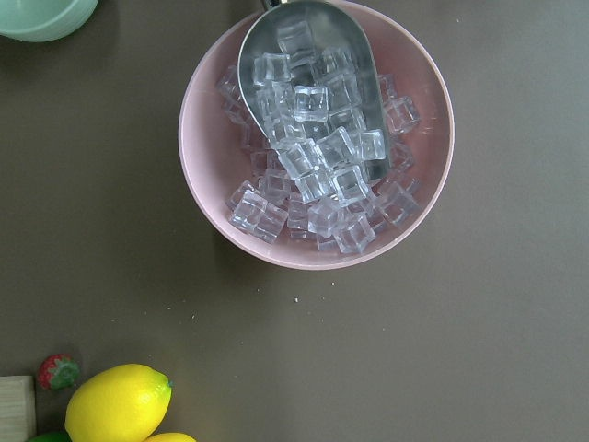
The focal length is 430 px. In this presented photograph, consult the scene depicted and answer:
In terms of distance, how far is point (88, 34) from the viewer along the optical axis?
42.1 cm

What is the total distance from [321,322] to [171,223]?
16.9 centimetres

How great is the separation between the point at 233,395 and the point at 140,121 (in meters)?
0.274

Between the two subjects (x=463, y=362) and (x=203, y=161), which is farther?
(x=463, y=362)

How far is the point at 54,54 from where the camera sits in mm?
421

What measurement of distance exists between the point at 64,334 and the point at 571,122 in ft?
1.685

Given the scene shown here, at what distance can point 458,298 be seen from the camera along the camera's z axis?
0.387m

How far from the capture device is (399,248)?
0.392m

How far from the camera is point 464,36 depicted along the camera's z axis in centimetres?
40.2

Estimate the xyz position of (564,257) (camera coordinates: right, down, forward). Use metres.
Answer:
(0.243, 0.034, 0.384)

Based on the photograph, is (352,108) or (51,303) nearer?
(352,108)

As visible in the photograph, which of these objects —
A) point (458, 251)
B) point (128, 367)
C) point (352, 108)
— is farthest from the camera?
point (458, 251)

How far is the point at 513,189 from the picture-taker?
1.280 ft

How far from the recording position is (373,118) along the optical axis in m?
0.312

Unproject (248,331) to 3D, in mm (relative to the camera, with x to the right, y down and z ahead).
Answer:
(-43, 103, 394)

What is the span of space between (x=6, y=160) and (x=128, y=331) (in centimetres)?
20.7

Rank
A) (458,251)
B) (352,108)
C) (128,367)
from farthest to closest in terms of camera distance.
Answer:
(458,251) → (128,367) → (352,108)

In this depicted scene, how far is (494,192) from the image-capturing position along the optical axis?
39.1 centimetres

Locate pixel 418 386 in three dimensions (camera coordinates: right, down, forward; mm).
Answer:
(110, 150, 383)

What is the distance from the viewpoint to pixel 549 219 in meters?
0.387

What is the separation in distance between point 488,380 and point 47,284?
16.49 inches

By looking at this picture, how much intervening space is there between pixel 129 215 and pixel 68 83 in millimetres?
146

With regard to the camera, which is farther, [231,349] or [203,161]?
[231,349]
